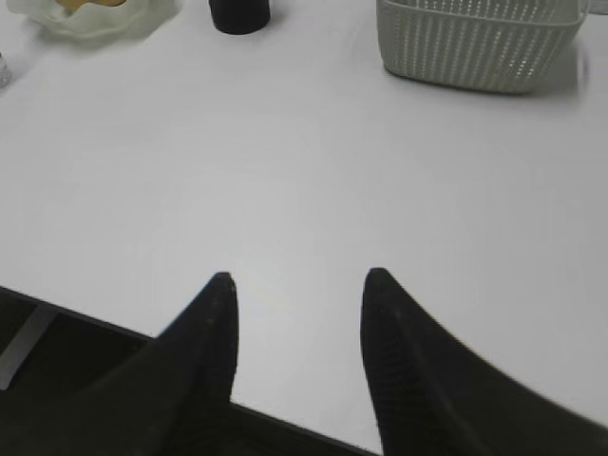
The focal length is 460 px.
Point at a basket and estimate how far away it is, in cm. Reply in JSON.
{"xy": [474, 44], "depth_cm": 45.2}
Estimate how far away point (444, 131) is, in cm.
46.8
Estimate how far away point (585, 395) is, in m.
0.311
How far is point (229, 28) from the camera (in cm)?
59.5
